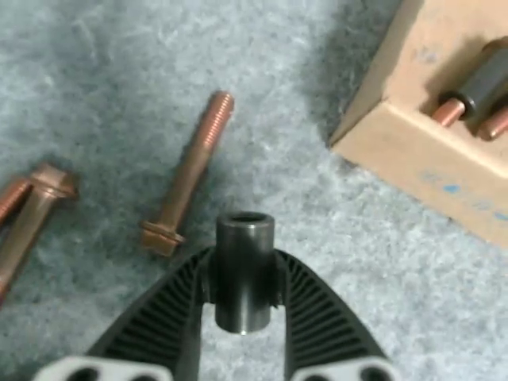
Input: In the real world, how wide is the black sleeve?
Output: 2.1 cm
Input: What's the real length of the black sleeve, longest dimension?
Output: 3.8 cm
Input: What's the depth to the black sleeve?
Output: 11.0 cm
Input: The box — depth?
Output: 13.9 cm
